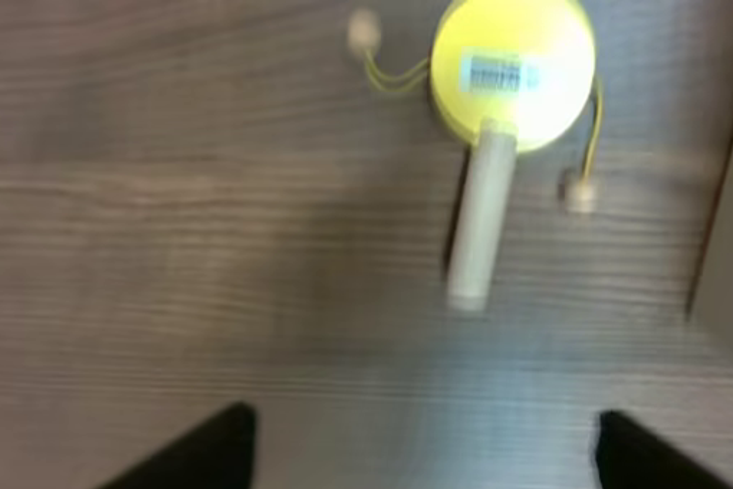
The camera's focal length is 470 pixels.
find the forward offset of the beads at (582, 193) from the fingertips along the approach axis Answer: Approximately 3.2 in.
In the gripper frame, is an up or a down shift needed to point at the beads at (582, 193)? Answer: Go up.
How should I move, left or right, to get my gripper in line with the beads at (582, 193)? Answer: I'm going with right.
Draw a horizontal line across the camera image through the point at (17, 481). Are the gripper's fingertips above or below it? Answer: In the camera image, the gripper's fingertips are above the point at (17, 481).
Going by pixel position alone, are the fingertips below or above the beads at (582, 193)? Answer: In the picture, the fingertips are below the beads at (582, 193).
